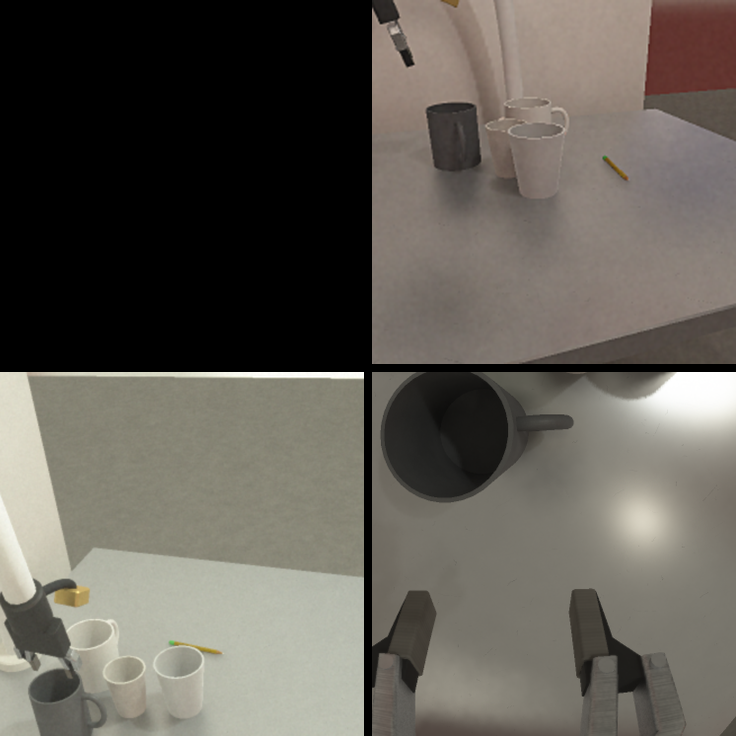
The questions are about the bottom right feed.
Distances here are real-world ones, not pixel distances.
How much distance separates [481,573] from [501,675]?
0.161 meters

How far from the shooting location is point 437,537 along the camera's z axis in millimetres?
287

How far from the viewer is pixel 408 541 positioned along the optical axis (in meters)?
0.288

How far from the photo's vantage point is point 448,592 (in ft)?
1.033

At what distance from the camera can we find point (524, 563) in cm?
29.9

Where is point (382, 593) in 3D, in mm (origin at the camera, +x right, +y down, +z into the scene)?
(-217, 50, 318)

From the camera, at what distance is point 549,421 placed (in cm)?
16.1

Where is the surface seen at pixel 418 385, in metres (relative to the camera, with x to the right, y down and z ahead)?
(-0.084, -0.109, 0.148)

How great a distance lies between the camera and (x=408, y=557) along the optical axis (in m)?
0.296

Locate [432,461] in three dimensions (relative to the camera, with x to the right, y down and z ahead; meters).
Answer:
(-0.098, -0.077, 0.214)

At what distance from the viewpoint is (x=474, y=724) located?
0.429 metres

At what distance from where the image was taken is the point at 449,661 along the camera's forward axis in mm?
362

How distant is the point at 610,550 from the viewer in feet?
0.958
